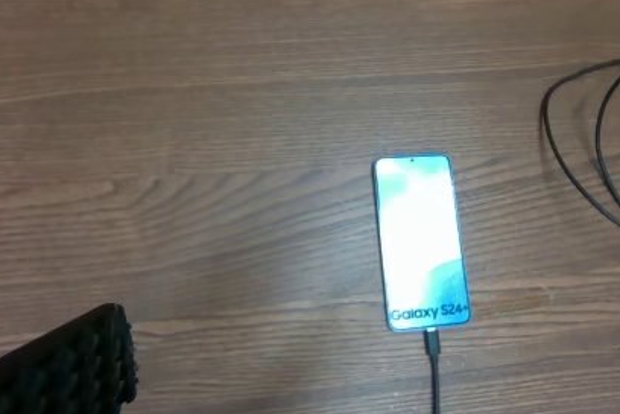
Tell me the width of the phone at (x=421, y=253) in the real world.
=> Roughly 74 millimeters.
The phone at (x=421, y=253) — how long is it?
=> close to 155 millimeters
